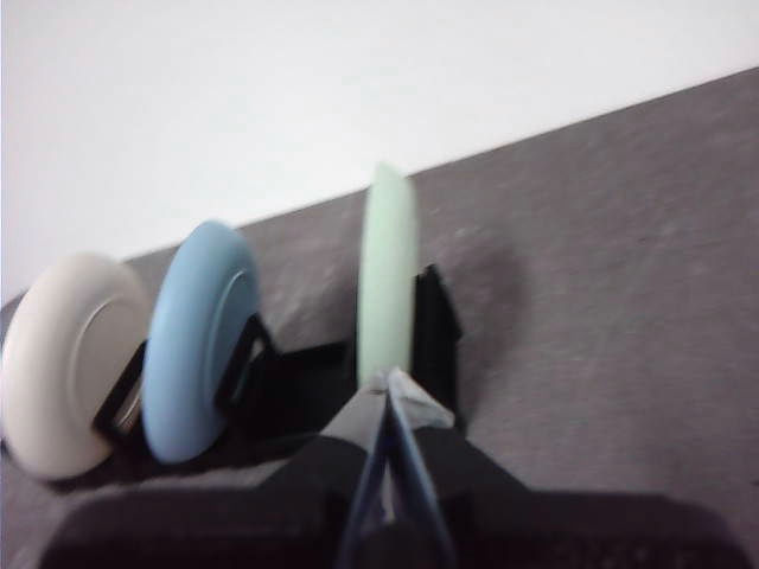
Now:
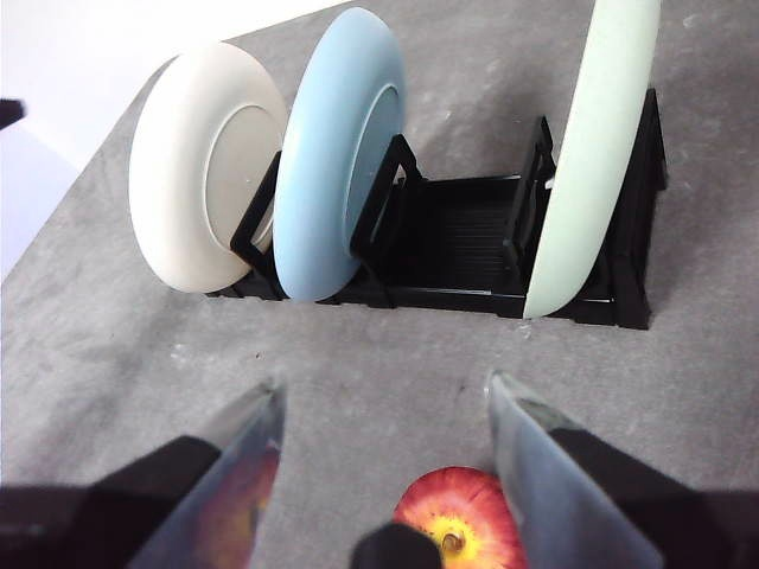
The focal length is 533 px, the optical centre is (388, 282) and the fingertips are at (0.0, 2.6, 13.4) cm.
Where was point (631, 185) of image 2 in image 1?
[426, 322]
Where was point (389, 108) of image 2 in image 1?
[245, 290]
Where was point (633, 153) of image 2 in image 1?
[418, 294]
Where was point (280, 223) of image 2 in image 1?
[149, 380]
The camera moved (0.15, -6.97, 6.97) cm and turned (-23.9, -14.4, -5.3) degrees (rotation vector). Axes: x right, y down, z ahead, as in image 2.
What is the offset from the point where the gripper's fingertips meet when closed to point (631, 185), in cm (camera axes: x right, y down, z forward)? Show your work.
Same point in image 1: (426, 322)
Lens distortion: small
Without the rotation = (426, 322) rotated by (23.9, 14.4, 5.3) degrees = (581, 98)
Shift in y = 98 - 185 = -87 px
Pixels from centre = 98 - 282 = -184 px
Depth = (focal length × move down - pixels from centre × move ahead) / shift = (533 × (-6.97) - (-184) × 6.97) / (-87) = (-3715.01 - (-1282.48)) / (-87) = -2432.53 / (-87) = 28.0 cm
Right of the camera ≈ 12.6 cm
Down from the camera ≈ -5.1 cm
From the fingertips = (right, down, depth) - fingertips = (12.6, -5.1, 28.0) - (0.0, 2.6, 13.4) = (12.6, -7.7, 14.6) cm
Would the fingertips close on that exact spot? no
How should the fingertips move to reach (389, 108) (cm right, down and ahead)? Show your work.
Same point in image 1: (245, 290)
Lens distortion: small
Without the rotation = (245, 290) rotated by (23.9, 14.4, 5.3) degrees = (388, 50)
Shift in y = 50 - 108 = -58 px
Pixels from centre = 50 - 282 = -232 px
Depth = (focal length × move down - pixels from centre × move ahead) / shift = (533 × (-6.97) - (-232) × 6.97) / (-58) = (-3715.01 - (-1617.04)) / (-58) = -2097.97 / (-58) = 36.2 cm
Right of the camera = (x - centre x) × depth / focal length = (389 - 388) × 36.2 / 533 = 0.1 cm
Down from the camera = (y - centre y) × depth / focal length = (108 - 282) × 36.2 / 533 = -11.8 cm
From the fingertips = (right, down, depth) - fingertips = (0.1, -11.8, 36.2) - (0.0, 2.6, 13.4) = (0.1, -14.4, 22.8) cm
Would the fingertips close on that exact spot? no
